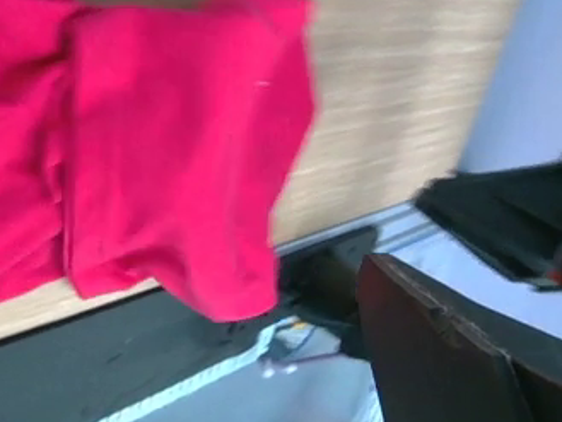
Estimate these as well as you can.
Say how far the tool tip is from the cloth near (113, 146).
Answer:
Around 21.1 cm to the cloth near (113, 146).
